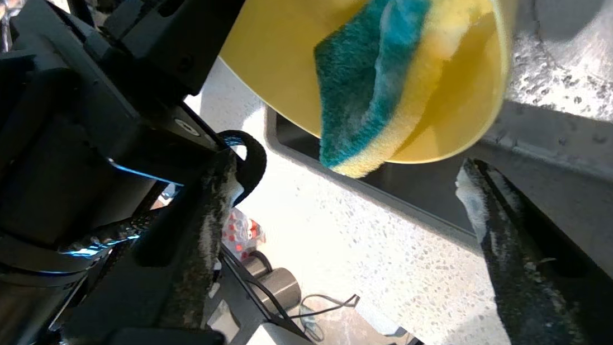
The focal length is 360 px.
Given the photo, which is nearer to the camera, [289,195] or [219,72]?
[289,195]

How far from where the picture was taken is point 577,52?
331 millimetres

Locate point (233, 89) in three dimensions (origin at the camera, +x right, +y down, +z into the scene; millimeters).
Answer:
(-80, -91, 399)

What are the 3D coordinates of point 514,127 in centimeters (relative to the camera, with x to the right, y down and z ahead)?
(22.6, -4.9, 38.4)

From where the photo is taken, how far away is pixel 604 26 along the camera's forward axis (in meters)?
0.312

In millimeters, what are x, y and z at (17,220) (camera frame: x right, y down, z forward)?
(-109, 18, 137)

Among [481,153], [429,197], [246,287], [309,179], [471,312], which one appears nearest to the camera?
[471,312]

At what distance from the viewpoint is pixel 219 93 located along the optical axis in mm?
423

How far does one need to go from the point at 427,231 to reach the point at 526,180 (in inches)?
5.64

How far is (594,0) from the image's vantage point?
31.3 centimetres

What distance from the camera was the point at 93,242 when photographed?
146mm

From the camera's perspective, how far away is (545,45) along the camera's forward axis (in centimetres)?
34.8

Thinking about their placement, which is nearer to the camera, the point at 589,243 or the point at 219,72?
the point at 589,243

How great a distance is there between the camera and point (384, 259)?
0.290 meters

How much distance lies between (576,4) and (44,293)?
44.7cm

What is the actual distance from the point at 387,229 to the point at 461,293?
6.9 cm

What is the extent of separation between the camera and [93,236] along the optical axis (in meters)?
0.147

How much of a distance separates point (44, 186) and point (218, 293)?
1.459 ft

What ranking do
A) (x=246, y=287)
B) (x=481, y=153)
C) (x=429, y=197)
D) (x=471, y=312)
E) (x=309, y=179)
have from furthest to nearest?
(x=246, y=287) → (x=481, y=153) → (x=309, y=179) → (x=429, y=197) → (x=471, y=312)

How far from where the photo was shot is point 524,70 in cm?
36.5

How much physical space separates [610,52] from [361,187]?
0.256 meters

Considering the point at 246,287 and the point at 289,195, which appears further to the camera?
the point at 246,287

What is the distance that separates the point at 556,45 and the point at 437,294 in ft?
0.889
